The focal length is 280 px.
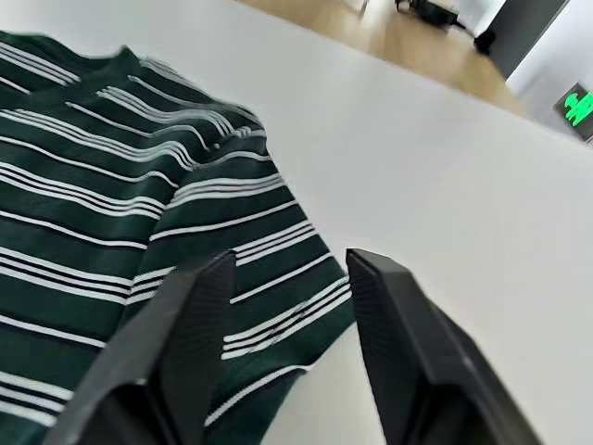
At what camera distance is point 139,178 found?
0.477ft

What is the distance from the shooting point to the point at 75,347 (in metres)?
0.097

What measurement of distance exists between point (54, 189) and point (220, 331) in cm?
11.1

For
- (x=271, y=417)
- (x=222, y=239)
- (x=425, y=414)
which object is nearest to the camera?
(x=425, y=414)

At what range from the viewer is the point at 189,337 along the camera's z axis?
65mm

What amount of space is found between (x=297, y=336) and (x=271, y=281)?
2.8 centimetres

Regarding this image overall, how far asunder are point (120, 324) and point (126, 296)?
1.1 centimetres

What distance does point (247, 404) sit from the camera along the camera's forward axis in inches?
3.93

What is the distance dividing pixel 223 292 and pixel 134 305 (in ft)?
0.148

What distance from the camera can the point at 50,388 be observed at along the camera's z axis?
88 millimetres

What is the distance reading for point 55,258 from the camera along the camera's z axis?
0.367 ft

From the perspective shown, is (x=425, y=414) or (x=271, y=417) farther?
(x=271, y=417)

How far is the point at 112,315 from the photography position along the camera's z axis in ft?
0.348

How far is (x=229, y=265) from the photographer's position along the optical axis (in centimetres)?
9.9

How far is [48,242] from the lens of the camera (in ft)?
0.376

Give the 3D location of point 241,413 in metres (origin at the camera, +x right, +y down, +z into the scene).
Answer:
(-0.019, 0.061, 0.099)

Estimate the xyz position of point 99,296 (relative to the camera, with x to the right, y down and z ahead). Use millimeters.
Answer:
(-75, 22, 108)

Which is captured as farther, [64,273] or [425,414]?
[64,273]

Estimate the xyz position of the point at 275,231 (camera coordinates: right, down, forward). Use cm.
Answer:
(-1.0, -0.4, 14.9)

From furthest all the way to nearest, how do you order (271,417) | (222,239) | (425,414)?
(222,239)
(271,417)
(425,414)

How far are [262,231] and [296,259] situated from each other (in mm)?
24

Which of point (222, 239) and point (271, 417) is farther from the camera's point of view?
point (222, 239)
